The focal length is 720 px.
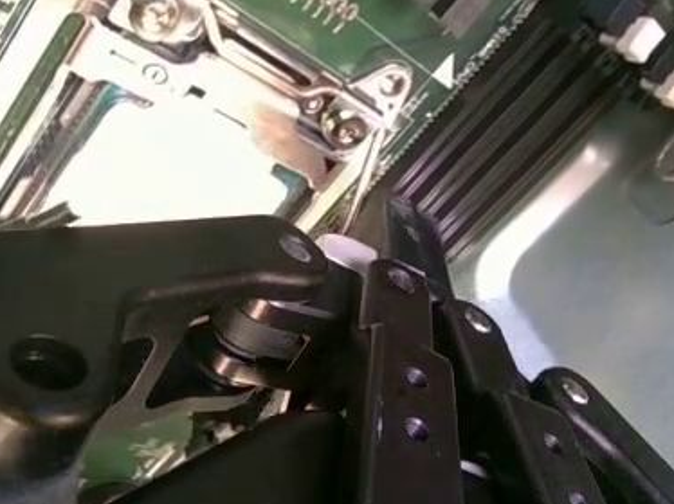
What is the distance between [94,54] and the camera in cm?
12.1

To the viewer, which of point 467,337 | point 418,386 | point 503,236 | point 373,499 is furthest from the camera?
point 503,236

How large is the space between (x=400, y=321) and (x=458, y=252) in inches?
3.79

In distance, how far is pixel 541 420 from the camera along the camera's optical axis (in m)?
0.093

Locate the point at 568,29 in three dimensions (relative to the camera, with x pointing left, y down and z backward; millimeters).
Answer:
(-47, -45, -143)

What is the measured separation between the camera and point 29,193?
0.137 metres

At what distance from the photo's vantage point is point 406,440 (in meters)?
0.079

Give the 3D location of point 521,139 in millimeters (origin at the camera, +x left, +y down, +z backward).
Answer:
(-45, -27, -171)

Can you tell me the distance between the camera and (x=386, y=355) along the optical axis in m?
0.092

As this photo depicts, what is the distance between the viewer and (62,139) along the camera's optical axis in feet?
0.432

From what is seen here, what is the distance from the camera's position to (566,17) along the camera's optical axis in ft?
0.474

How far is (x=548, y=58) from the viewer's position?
6.15 inches

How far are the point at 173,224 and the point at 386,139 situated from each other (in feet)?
0.236

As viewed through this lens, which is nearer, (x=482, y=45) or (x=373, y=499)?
(x=373, y=499)

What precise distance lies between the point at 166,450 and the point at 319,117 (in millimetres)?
122

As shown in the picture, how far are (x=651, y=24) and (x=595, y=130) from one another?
4.7 cm

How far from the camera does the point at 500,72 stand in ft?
0.501

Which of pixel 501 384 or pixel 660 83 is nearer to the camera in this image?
pixel 501 384

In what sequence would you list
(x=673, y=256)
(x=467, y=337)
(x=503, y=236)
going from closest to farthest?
(x=467, y=337), (x=673, y=256), (x=503, y=236)

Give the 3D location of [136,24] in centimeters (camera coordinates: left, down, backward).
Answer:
(3.4, -3.8, -12.2)

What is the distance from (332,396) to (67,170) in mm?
71

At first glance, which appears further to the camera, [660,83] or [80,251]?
[660,83]

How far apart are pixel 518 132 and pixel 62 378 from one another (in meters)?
0.128
